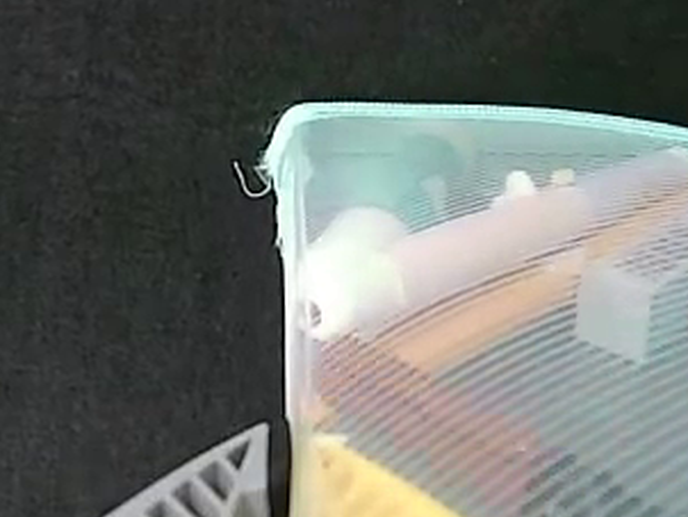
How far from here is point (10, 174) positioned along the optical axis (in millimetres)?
237

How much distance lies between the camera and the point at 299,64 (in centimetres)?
23.5

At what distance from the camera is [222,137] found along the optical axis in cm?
23.7

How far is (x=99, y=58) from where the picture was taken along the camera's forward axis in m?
0.234

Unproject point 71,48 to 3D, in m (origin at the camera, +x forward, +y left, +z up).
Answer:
(0.233, 0.061, 0.047)

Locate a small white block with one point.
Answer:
(632, 308)

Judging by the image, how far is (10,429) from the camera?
24.6cm

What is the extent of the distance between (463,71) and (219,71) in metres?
0.055

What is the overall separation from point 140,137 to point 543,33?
0.309 feet

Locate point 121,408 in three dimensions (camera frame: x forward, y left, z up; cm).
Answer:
(24.6, 5.3, -3.6)

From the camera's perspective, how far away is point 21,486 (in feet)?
0.814

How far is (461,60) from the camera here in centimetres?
23.6

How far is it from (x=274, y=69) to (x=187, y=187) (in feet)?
0.110

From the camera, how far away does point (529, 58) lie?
0.236 metres

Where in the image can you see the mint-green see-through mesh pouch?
[654, 349]
